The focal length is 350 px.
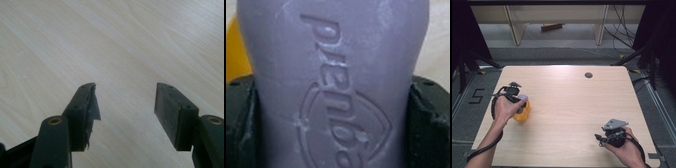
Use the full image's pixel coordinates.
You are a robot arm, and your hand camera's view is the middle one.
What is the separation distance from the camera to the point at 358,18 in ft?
0.259

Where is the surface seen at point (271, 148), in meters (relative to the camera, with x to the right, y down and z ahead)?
(-0.017, 0.016, 0.084)

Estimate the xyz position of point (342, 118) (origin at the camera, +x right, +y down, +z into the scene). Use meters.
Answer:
(0.001, 0.008, 0.082)

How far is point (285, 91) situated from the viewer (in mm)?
81

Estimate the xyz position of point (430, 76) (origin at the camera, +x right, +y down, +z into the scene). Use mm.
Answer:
(49, -4, 193)

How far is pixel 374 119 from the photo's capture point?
83 mm

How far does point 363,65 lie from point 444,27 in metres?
0.131

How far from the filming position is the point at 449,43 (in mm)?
197

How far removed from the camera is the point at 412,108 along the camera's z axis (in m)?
0.089

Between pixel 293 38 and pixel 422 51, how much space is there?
129 mm

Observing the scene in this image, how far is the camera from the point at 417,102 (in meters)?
0.088

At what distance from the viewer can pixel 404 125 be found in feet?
0.294

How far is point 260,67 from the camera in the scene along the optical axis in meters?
0.083

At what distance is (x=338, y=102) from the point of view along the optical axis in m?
0.081
